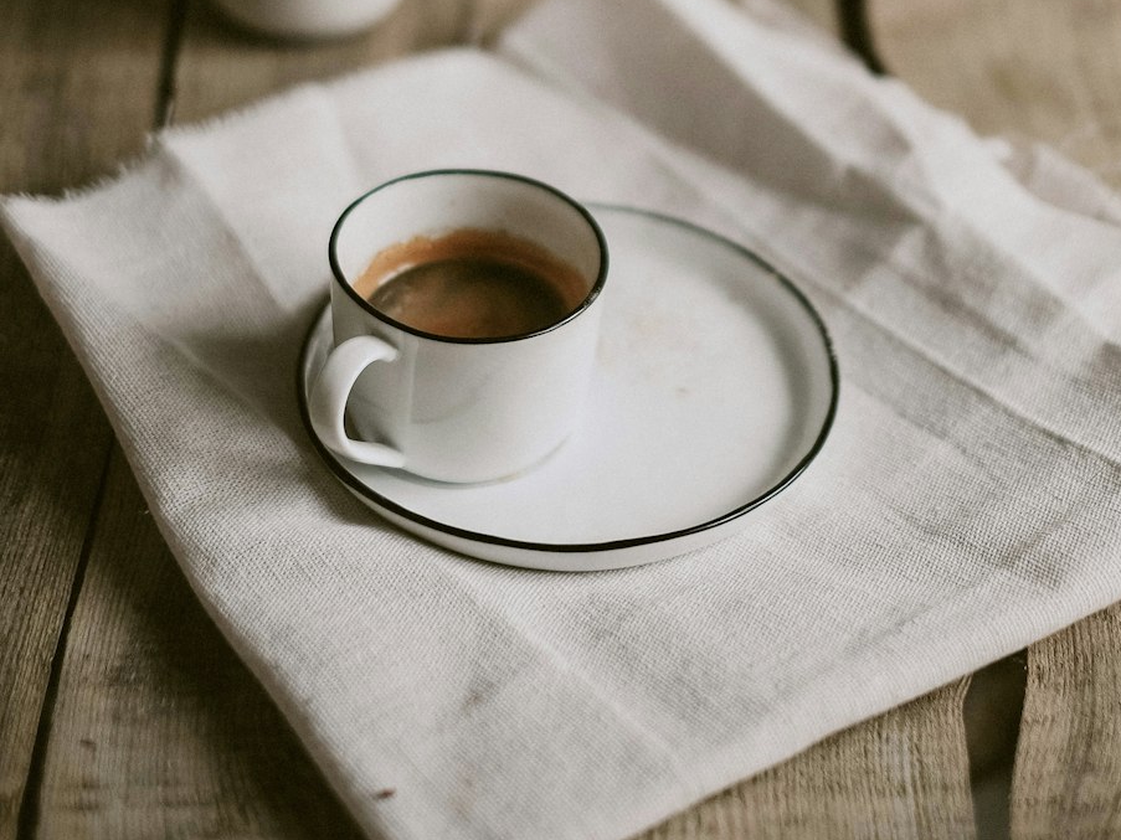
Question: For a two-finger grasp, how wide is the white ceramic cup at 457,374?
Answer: ~6.8 cm

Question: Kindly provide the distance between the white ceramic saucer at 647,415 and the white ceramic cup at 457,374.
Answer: ~6.9 cm

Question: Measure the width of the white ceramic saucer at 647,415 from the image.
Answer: ~12.1 cm

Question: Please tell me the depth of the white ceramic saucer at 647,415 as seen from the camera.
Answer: ~63.2 cm

